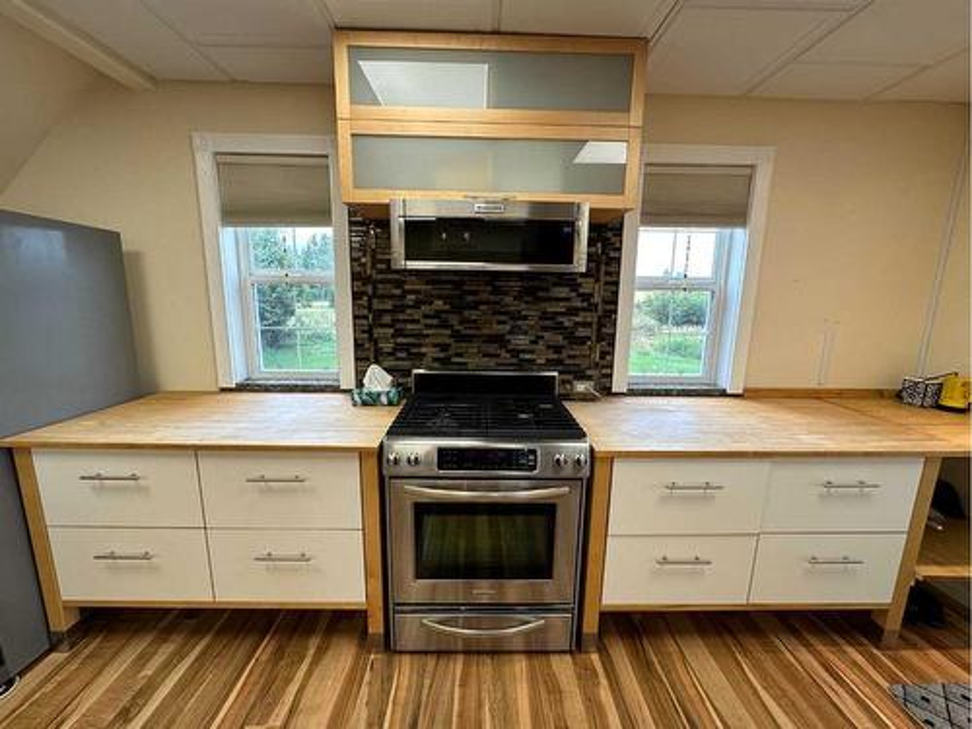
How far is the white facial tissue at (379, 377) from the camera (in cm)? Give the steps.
Endpoints: (362, 382), (394, 382)
True size: about 14.5 cm
Size in pixels = 394 - 362 = 32 px
Focal length: about 440 px
Depth = focal length * true size / size in pixels = 440 * 14.5 / 32 = 199.4 cm
